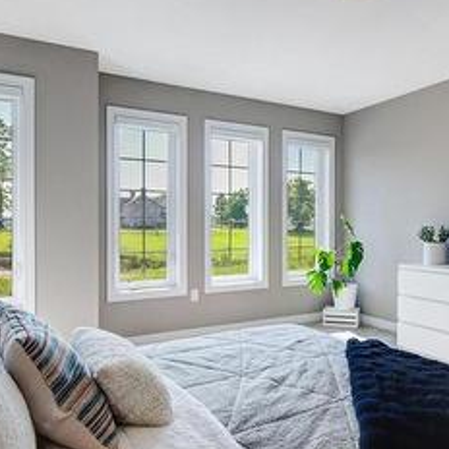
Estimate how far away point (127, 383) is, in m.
1.279
